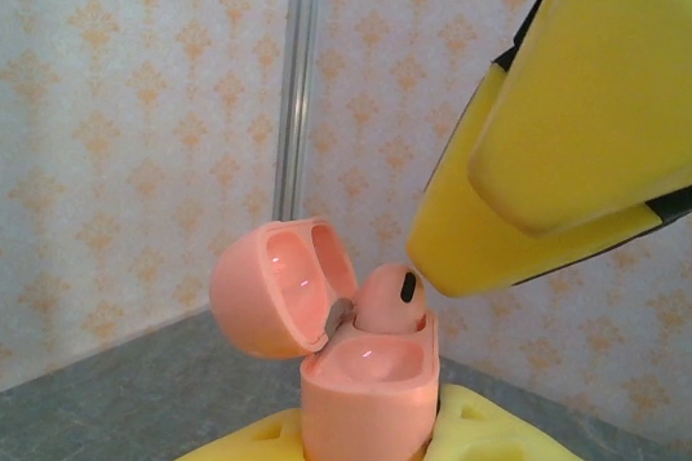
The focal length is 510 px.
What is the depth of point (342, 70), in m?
0.829
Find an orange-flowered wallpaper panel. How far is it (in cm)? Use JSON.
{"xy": [106, 120], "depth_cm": 61.6}
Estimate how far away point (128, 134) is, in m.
0.645
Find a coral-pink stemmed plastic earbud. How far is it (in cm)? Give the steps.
Pixel: (394, 295)
Edges: (357, 296), (425, 301)
Size in pixels = √((425 - 357)² + (301 - 296)²) = 68 px
Physical size ≈ 1.4 cm
Depth = focal length · physical size / size in pixels = 510 · 1.4 / 68 = 10.5 cm
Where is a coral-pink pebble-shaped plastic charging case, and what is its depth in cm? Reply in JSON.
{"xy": [364, 424], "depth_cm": 6.8}
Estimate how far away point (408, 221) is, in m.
0.820
